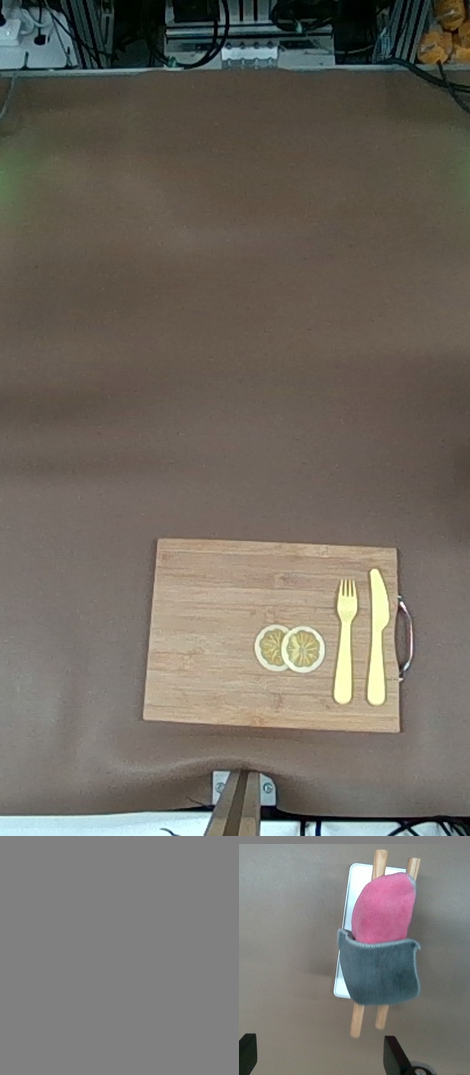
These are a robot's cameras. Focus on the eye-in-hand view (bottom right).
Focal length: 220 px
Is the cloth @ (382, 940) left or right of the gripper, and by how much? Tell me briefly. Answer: Just about 69 millimeters to the right.
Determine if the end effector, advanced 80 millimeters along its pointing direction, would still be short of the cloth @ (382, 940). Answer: Yes.
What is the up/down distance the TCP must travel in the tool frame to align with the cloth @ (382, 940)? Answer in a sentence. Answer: It's 83 millimeters up.
